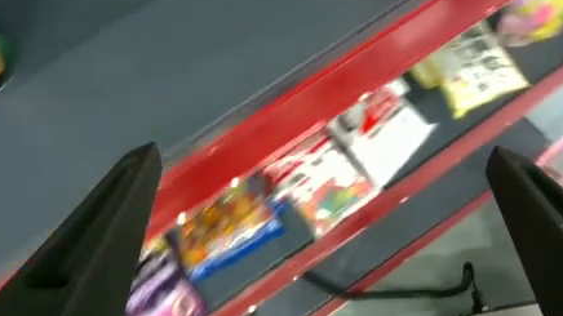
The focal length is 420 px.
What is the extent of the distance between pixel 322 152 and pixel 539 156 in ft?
2.243

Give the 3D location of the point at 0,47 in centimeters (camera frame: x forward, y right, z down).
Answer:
(35.9, -23.2, -9.1)

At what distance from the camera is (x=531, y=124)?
41.91 inches

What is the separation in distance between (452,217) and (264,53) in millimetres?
880

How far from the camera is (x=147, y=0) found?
1.180 feet

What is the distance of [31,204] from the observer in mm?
301

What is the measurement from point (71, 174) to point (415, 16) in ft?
0.887

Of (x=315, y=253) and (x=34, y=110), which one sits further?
(x=315, y=253)

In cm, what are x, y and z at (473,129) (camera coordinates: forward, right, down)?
(68.9, 31.8, -4.6)

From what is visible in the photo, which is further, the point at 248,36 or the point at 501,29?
the point at 501,29

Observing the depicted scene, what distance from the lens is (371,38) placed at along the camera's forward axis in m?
0.302

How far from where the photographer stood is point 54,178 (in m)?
0.305

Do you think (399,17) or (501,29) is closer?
(399,17)

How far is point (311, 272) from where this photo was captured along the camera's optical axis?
1.037 m

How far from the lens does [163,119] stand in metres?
0.305

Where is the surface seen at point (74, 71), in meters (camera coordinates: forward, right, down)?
(0.345, -0.165, -0.068)

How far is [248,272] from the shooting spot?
2.191 feet

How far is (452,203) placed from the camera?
40.92 inches

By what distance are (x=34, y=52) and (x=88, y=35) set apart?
0.051 metres

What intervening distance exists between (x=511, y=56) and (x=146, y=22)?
0.639m

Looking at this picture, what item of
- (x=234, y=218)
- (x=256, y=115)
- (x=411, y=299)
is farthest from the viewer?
(x=411, y=299)

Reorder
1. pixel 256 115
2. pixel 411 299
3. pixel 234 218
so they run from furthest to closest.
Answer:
1. pixel 411 299
2. pixel 234 218
3. pixel 256 115

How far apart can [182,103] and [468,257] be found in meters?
0.998
